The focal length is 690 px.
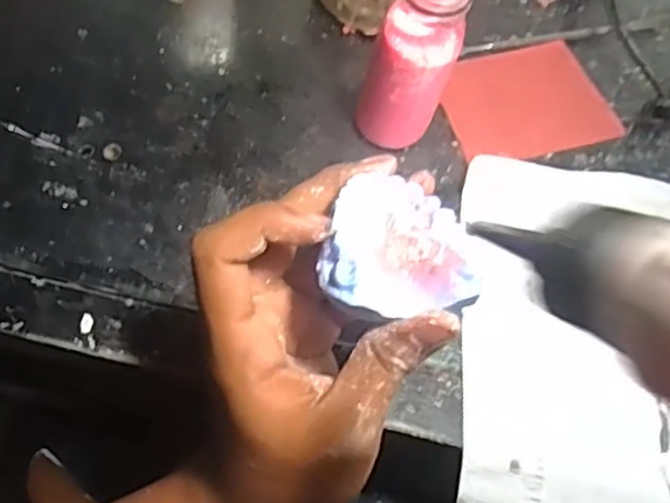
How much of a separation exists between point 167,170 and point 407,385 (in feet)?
0.56

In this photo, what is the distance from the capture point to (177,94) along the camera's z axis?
1.324 feet

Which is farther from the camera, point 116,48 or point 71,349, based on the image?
point 116,48

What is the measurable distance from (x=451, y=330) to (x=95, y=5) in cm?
31.5

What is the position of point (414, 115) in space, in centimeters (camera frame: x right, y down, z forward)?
(4.0, -7.3, 38.1)

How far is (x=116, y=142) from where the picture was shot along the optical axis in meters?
0.39

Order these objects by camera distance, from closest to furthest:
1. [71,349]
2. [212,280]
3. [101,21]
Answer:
1. [212,280]
2. [71,349]
3. [101,21]

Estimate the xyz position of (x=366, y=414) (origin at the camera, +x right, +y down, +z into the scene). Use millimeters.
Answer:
(10, 61, 268)

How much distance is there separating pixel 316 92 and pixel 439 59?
0.308ft

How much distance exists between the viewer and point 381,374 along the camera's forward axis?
10.68 inches

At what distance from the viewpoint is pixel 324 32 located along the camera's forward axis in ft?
1.46

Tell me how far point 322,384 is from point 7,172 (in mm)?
219

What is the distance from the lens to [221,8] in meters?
0.44

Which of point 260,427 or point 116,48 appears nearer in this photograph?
point 260,427

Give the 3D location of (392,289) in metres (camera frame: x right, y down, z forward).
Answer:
(0.020, 0.014, 0.271)

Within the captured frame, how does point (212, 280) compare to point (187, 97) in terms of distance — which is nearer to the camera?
point (212, 280)

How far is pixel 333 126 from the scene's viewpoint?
410mm

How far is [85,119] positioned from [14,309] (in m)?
0.12

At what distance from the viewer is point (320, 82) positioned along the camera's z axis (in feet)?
1.40

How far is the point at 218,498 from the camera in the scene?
0.29 meters

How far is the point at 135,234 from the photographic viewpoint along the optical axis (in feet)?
1.18

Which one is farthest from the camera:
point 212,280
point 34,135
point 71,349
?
point 34,135

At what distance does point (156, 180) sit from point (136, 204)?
1.8 cm
